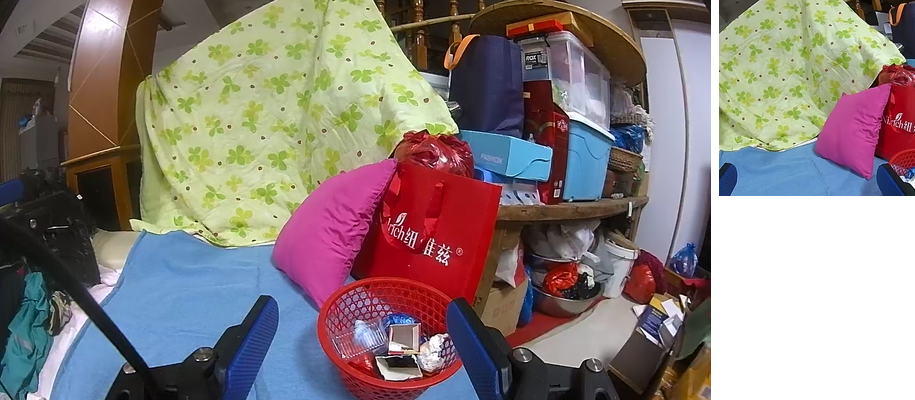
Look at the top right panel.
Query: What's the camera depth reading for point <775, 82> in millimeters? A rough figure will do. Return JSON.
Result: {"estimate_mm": 1214}
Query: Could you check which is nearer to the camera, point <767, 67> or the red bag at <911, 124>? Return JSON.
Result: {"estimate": "red bag at <911, 124>"}
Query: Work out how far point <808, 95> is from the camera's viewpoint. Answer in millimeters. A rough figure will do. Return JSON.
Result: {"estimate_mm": 1244}
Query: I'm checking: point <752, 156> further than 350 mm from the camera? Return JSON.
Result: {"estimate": true}
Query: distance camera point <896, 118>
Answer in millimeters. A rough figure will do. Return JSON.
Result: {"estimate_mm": 629}
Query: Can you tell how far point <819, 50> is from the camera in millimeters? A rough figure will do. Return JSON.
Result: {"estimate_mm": 1051}
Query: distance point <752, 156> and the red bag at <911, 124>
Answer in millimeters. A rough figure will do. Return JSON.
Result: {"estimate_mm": 795}
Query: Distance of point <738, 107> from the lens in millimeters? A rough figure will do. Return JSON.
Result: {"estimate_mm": 1075}
